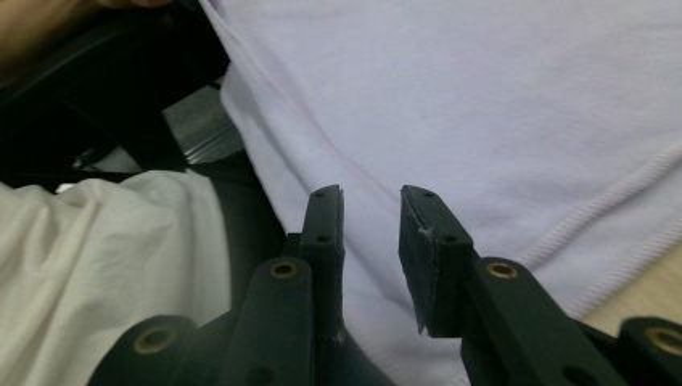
Query: How far away from the viewer does the surface at x=423, y=258 sit? (in m)
Result: about 0.084 m
Query: What distance separates the surface at x=431, y=103 from the camera? (in m)
Result: about 0.238 m
Query: Let me check the distance from the surface at x=296, y=32 to the surface at x=431, y=69. (in m)
Result: about 0.136 m
Query: distance from the surface at x=431, y=103 to the surface at x=325, y=65? (in m)
Result: about 0.100 m
